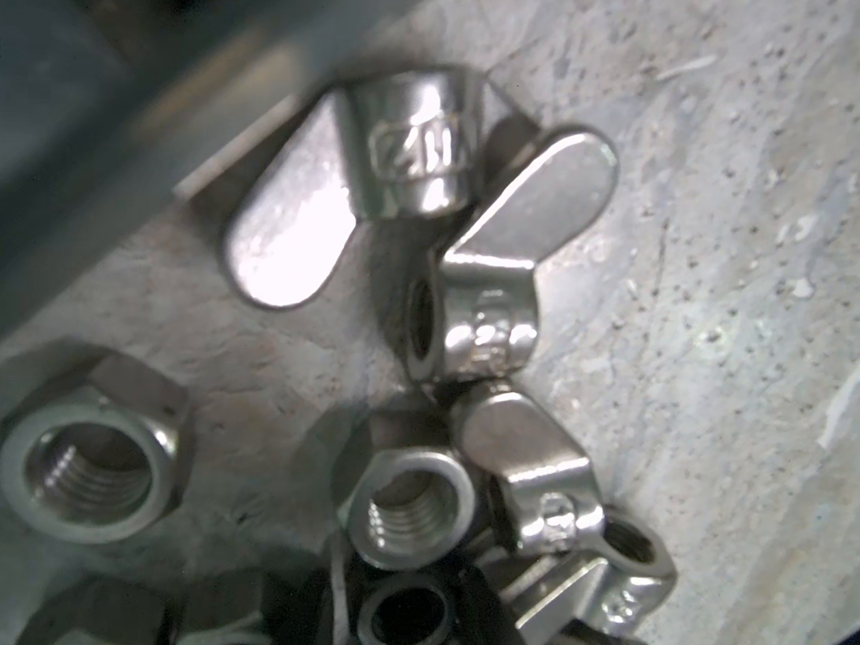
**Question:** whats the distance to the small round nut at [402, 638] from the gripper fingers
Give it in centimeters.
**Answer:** approximately 0.8 cm

